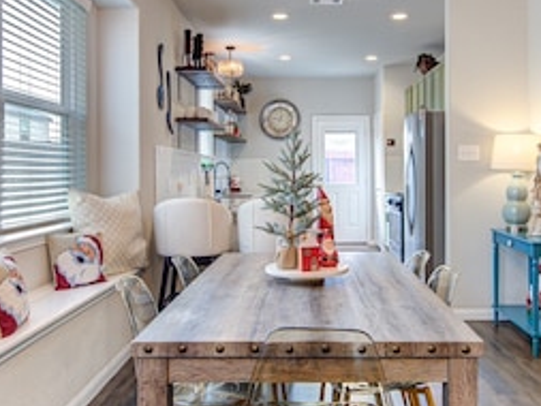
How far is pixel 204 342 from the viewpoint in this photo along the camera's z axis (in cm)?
155

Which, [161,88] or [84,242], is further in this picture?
[161,88]

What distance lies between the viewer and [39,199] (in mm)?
3131

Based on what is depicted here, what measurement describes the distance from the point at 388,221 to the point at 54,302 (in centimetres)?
511

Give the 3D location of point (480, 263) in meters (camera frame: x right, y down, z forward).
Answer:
(1.63, 0.46, 4.41)

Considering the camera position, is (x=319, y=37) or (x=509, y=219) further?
(x=319, y=37)

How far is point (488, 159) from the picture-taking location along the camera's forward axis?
4.37m

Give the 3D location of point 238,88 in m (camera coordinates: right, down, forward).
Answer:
(-0.41, -1.58, 7.85)

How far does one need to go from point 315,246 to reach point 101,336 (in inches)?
57.0

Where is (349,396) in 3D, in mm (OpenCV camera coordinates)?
(278, 653, 2010)

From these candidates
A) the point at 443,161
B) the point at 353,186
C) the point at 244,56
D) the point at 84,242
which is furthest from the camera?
the point at 353,186

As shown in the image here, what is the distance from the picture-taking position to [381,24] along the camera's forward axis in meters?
5.49

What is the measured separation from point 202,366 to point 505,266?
340cm

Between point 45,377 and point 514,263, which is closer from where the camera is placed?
point 45,377

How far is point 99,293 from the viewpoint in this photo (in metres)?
2.96

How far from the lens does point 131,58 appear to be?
3.78 meters

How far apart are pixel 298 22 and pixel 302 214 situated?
3613 mm

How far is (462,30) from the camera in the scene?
4.33 metres

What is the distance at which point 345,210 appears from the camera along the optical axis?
29.6ft

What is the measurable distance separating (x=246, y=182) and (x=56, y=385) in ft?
20.6

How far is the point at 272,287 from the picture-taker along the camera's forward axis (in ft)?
7.26

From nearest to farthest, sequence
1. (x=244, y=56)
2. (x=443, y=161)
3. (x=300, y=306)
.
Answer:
(x=300, y=306) → (x=443, y=161) → (x=244, y=56)

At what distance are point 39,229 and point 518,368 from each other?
277 centimetres
